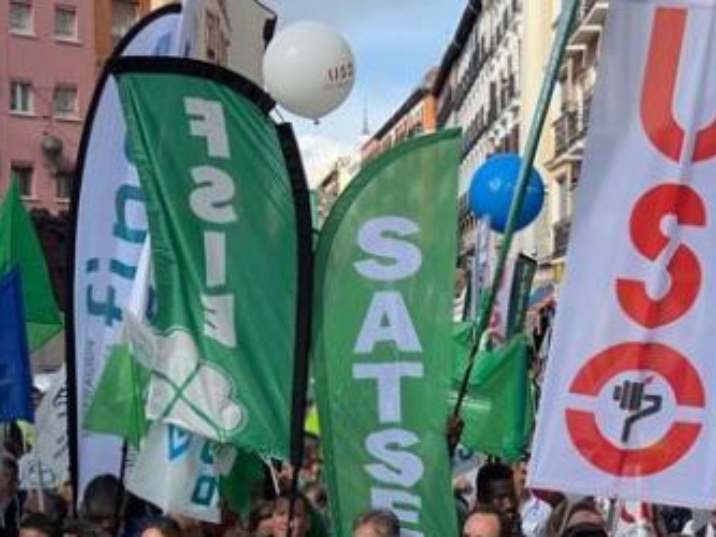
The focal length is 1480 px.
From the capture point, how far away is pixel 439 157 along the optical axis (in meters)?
6.51

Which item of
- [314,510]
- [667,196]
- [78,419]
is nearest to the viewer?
[667,196]

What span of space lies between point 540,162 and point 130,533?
149ft

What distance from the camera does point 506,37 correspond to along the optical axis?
2475 inches

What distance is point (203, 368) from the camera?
665cm

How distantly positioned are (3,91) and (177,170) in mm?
53883

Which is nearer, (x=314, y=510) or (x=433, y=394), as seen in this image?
(x=433, y=394)

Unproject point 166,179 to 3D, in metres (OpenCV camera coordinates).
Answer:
(-0.85, -0.39, 6.62)

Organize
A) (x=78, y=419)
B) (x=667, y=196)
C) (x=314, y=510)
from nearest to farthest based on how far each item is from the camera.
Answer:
(x=667, y=196) < (x=78, y=419) < (x=314, y=510)

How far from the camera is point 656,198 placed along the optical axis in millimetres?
5968

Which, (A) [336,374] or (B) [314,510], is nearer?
(A) [336,374]

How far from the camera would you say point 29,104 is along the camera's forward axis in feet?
194

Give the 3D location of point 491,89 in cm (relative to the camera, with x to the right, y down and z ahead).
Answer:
(598, -798, 6721)

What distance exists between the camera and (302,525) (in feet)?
25.1

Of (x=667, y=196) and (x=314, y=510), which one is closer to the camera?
(x=667, y=196)

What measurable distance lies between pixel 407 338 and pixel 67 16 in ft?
185

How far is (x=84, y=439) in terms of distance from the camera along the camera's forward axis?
8.18 metres

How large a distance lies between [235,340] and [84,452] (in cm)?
199

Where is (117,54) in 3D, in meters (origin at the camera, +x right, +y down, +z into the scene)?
(-1.21, -1.07, 7.56)

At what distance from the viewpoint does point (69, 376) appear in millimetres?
7371

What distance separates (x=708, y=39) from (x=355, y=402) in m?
2.12

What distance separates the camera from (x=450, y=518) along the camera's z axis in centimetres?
639

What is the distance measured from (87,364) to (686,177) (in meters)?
3.20
